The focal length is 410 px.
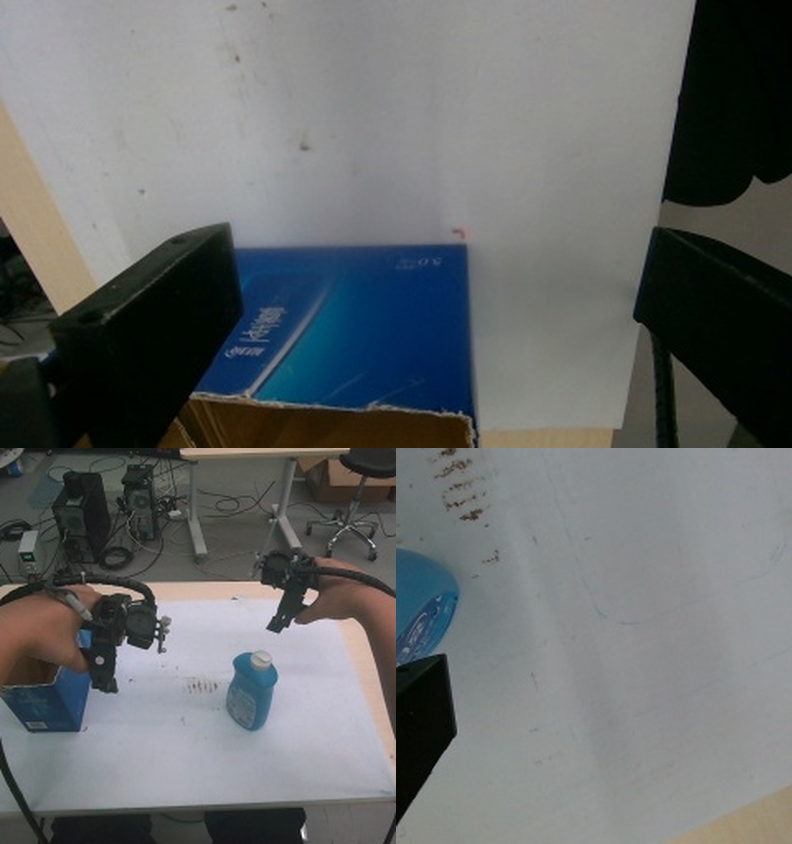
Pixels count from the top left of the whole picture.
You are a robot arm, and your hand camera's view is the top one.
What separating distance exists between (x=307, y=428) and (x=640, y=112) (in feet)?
1.035

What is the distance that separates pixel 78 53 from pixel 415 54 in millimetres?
250

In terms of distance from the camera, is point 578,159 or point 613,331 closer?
point 578,159

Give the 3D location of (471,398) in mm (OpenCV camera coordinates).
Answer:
(35, 82, 190)

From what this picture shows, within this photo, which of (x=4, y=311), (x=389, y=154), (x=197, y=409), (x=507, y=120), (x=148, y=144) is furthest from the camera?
(x=4, y=311)

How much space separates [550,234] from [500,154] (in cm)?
7.6

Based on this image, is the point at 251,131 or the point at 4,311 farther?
the point at 4,311

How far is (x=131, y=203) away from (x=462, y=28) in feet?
1.010

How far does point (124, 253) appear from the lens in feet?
1.237

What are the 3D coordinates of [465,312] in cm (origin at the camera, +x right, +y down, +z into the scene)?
(4.2, 5.4, 24.8)

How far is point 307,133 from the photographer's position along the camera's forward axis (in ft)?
0.992

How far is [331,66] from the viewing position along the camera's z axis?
11.00 inches

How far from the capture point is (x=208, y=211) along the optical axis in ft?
1.130

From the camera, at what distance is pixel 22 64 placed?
0.307 metres

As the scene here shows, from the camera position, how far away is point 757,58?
334 millimetres

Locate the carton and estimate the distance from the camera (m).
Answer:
(365, 316), 0.251 m

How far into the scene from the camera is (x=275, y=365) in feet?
0.712

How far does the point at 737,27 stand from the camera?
0.334 metres
